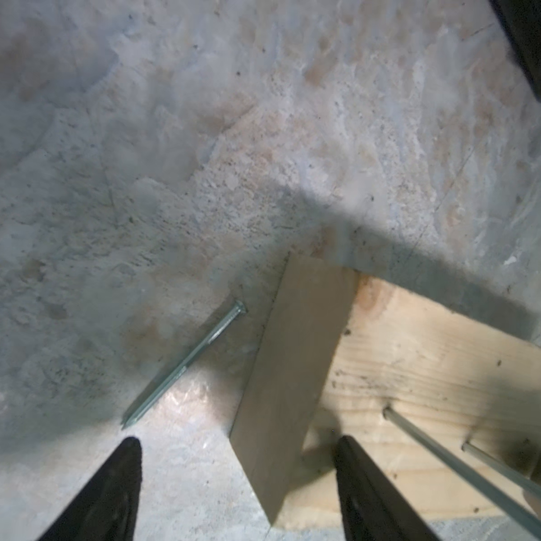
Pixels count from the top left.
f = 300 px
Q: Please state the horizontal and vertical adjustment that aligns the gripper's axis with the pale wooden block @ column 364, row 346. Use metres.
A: You'd move 0.038 m right and 0.030 m up.
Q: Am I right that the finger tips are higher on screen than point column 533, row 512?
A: Yes.
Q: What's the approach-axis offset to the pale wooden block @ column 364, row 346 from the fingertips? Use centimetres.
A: About 1.0 cm.
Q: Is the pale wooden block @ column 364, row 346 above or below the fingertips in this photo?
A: In the photo, the pale wooden block @ column 364, row 346 is above the fingertips.
